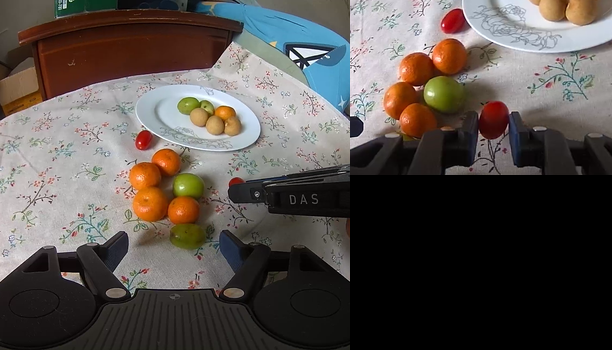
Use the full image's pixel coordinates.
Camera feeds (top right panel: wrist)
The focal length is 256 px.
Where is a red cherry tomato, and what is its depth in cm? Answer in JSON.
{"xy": [493, 119], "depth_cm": 13.7}
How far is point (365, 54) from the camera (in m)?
0.296
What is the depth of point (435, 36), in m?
0.272
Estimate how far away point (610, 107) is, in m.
0.167
